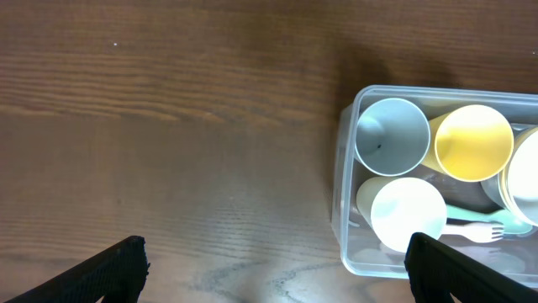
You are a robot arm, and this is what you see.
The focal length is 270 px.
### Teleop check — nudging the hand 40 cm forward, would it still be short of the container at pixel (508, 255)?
No

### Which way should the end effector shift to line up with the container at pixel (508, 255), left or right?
Right, I think.

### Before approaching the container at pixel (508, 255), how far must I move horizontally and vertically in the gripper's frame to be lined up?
You'd move 32.5 cm right and 21.7 cm down.

